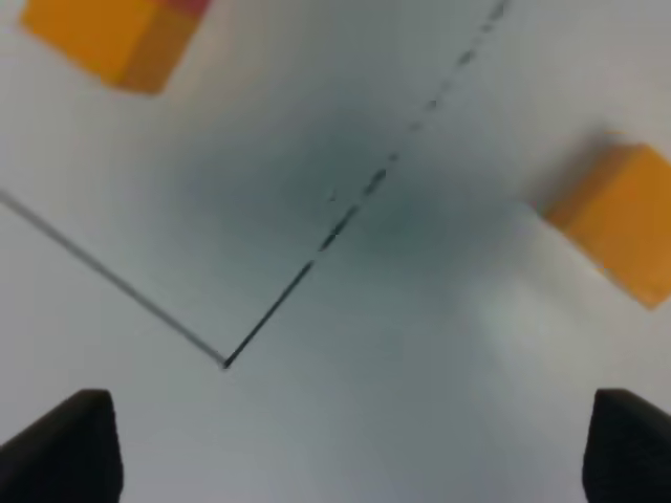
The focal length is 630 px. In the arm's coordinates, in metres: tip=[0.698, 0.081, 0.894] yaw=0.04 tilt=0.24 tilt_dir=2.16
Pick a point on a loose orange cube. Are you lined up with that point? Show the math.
Loose orange cube: pixel (619, 220)
Spot straight below the gripper: (391, 262)
Gap right in the image ~ 0.081 m
Gap up in the image ~ 0.021 m
Image right, in the arm's axes = (cos(yaw), sin(yaw)) = (cos(0.04), sin(0.04)) = (0.999, 0.040)
Image up, in the arm's axes = (-sin(yaw), cos(yaw)) = (-0.040, 0.999)
Move = gap right * image right + gap up * image up = 0.081 * (0.999, 0.040) + 0.021 * (-0.040, 0.999) = (0.080, 0.024) m
New position = tip + move = (0.698, 0.081) + (0.080, 0.024) = (0.778, 0.105) m
Distance to move = sqrt(0.080**2 + 0.024**2) = 0.084 m
Lined up (within 0.02 m)? 0.084 >= 0.02, so no
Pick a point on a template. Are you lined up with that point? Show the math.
Template: pixel (110, 31)
Spot straight below the gripper: (391, 262)
Gap right in the image ~ -0.101 m
Gap up in the image ~ 0.088 m
Image right, in the arm's axes = (cos(yaw), sin(yaw)) = (cos(0.04), sin(0.04)) = (0.999, 0.040)
Image up, in the arm's axes = (-sin(yaw), cos(yaw)) = (-0.040, 0.999)
Move = gap right * image right + gap up * image up = -0.101 * (0.999, 0.040) + 0.088 * (-0.040, 0.999) = (-0.104, 0.084) m
New position = tip + move = (0.698, 0.081) + (-0.104, 0.084) = (0.594, 0.165) m
Distance to move = sqrt((-0.104)**2 + 0.084**2) = 0.134 m
Lined up (within 0.02 m)? 0.134 >= 0.02, so no
